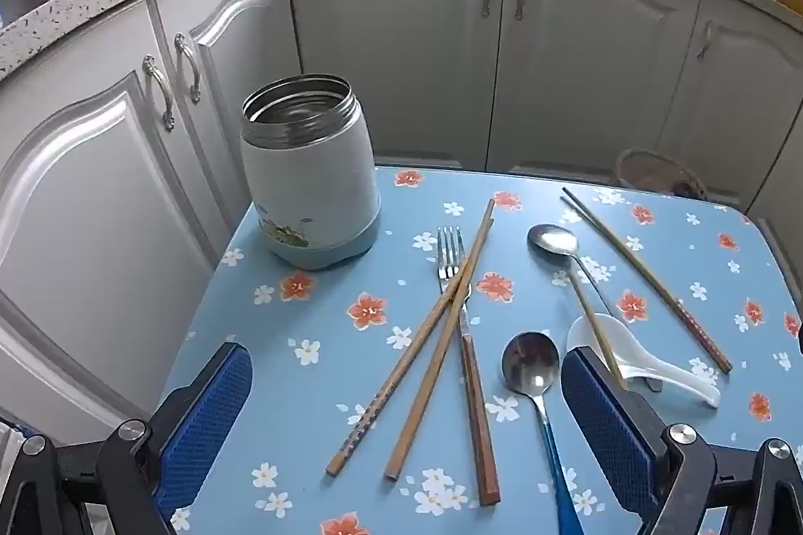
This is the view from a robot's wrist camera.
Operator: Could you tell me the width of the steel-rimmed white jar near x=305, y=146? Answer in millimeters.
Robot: Approximately 94 millimetres.
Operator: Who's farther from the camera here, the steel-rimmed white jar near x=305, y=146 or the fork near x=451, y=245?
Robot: The fork, by depth.
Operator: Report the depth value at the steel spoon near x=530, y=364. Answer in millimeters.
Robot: Close to 237 millimetres.
